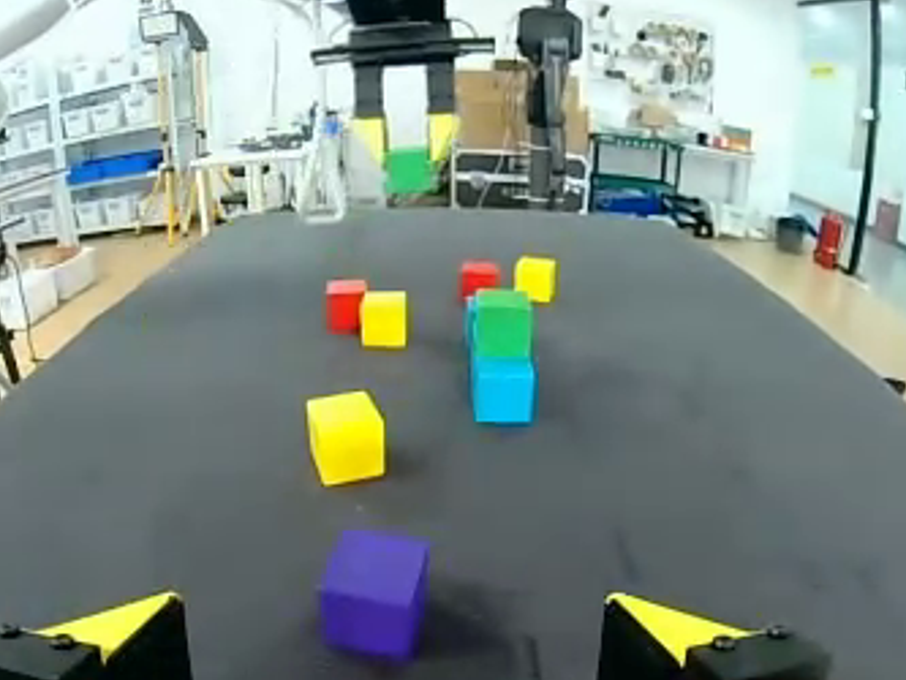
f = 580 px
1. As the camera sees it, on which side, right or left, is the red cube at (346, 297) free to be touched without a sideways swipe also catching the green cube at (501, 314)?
left
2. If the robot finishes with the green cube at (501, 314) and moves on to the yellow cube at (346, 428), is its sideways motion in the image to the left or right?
left
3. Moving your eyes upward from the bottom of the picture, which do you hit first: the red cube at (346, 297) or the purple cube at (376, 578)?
the purple cube
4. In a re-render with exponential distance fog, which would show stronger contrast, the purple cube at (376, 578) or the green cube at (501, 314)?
the purple cube
